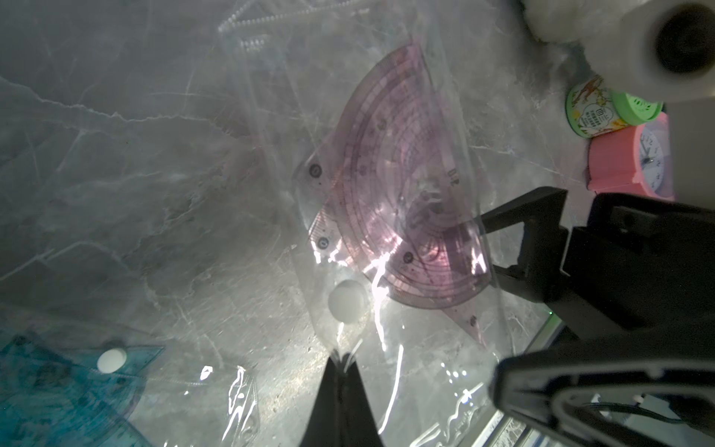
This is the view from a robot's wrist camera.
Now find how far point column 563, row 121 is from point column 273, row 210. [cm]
35.4
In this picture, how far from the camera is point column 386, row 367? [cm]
21.5
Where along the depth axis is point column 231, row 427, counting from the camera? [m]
0.176
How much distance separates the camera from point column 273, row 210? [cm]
19.3
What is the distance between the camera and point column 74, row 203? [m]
0.156
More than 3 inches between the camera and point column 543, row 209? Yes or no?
Yes.
